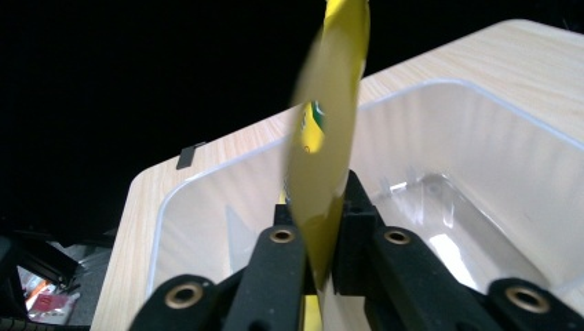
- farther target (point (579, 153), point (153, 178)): Point (153, 178)
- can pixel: Not in view
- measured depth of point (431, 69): 399 mm
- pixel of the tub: (482, 171)
